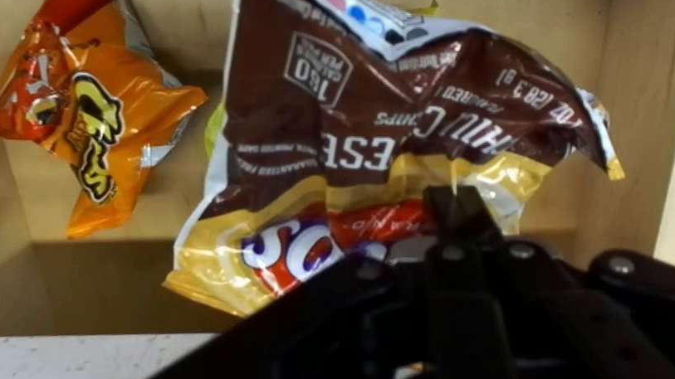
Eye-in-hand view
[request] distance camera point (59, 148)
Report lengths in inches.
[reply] Its depth is about 11.7 in.
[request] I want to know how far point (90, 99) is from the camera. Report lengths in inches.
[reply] Somewhere near 11.2 in.
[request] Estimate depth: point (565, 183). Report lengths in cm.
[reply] Around 35.9 cm.
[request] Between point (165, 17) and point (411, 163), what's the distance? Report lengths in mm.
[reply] Somewhere around 209 mm.
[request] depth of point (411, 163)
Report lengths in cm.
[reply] I'd estimate 16.6 cm.
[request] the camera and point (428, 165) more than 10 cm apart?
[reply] yep
